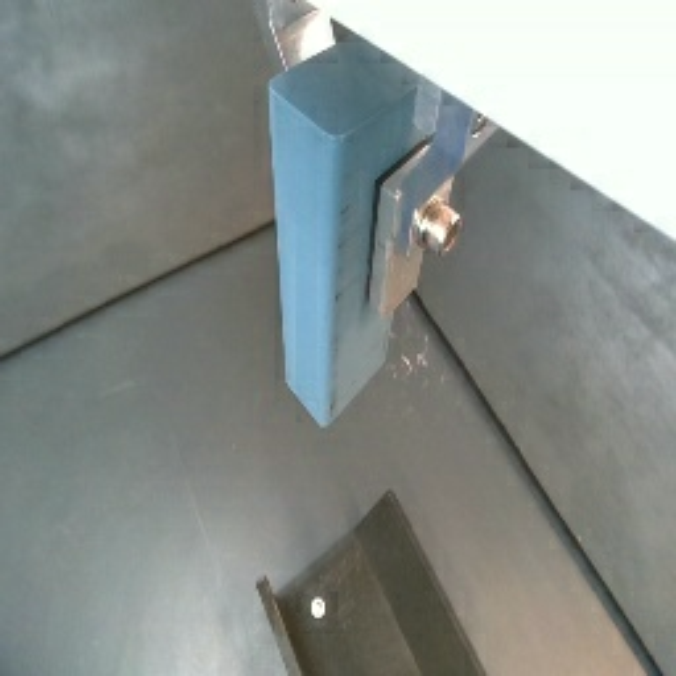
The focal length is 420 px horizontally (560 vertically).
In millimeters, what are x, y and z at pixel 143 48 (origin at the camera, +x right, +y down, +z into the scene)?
(-166, -195, 365)

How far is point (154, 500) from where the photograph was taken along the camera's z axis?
325mm

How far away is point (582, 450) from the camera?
32.4 centimetres

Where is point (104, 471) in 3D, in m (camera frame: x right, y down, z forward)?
(-0.182, 0.079, 0.331)

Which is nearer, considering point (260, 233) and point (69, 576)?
point (69, 576)

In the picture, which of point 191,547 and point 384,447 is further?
point 384,447

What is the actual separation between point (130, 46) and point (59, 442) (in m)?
0.263

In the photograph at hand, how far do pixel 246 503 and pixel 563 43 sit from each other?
0.314m

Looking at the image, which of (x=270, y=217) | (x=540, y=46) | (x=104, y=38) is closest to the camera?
(x=540, y=46)

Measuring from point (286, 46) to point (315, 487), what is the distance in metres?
0.267

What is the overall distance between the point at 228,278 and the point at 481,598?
0.309 m

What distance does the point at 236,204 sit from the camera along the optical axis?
0.423 m

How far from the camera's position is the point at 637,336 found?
303mm

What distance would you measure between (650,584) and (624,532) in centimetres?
2.9

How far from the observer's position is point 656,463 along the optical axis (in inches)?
11.61

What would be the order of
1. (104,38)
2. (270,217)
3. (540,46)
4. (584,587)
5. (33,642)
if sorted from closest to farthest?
(540,46) → (33,642) → (584,587) → (104,38) → (270,217)

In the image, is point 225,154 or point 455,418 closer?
point 455,418

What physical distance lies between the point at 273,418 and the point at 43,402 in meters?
0.197

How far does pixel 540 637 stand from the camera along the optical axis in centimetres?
30.1

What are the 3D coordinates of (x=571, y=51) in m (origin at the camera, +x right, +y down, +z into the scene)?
(0.036, -0.032, 0.060)

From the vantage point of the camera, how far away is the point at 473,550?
1.063ft

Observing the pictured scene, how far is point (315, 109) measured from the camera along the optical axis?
99 millimetres

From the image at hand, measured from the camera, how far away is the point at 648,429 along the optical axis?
0.298 metres
